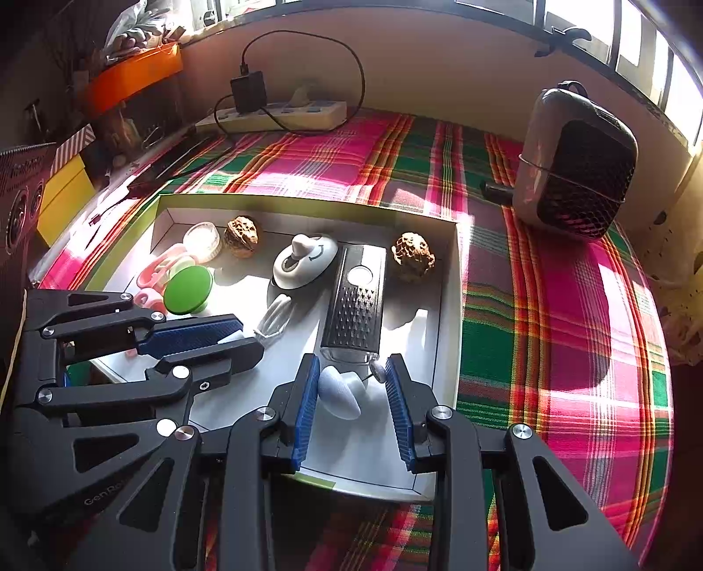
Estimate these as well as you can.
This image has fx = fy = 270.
- If you stretched a string from the cloth located at [565, 352] straight to the grater located at [355, 312], how long would it be, in centimeters? A rough figure will do.
- 14 centimetres
- For the small heater located at [570, 191] and the grater located at [355, 312], whose distance to the camera is larger?
- the small heater
- width of the grater located at [355, 312], in centimeters? A rough figure will do.
- 3 centimetres
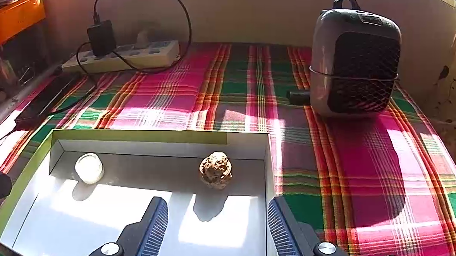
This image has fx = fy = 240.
- If you stretched a string from the power strip located at [162, 53] straight to the walnut located at [216, 169], how long would it be, in centimeters? A rough figure will do.
- 28 centimetres
- For the power strip and the walnut, whose distance to the camera is larger?
- the power strip
- width of the walnut, in centimeters? A rough figure will do.
- 3 centimetres
